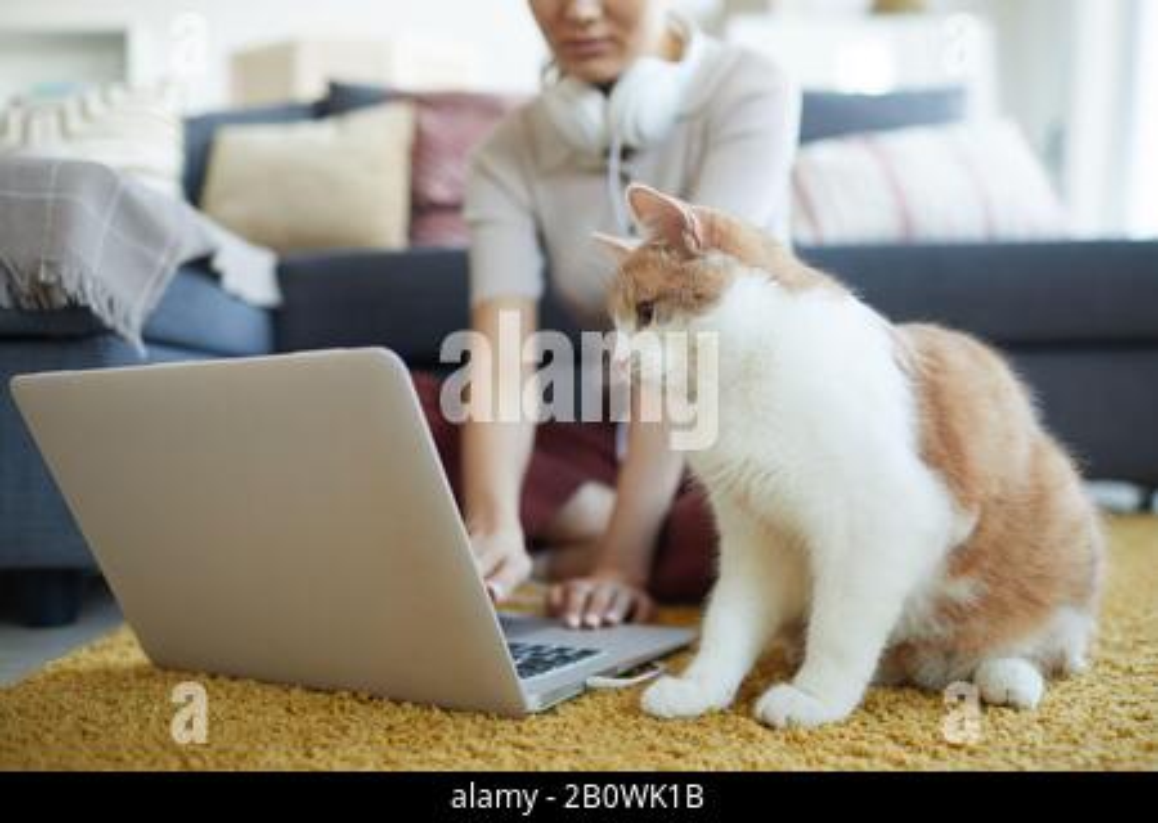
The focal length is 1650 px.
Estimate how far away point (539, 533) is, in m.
2.235
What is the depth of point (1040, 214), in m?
2.920
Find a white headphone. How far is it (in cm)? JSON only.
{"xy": [624, 111], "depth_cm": 200.2}
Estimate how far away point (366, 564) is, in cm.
153.6
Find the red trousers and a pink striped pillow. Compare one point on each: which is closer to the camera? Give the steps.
Red trousers: pixel (577, 469), depth ≈ 225.5 cm
Pink striped pillow: pixel (925, 189), depth ≈ 288.6 cm
Depths: 225.5 < 288.6
Closer to the camera: red trousers
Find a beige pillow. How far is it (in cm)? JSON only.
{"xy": [315, 181], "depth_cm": 304.5}
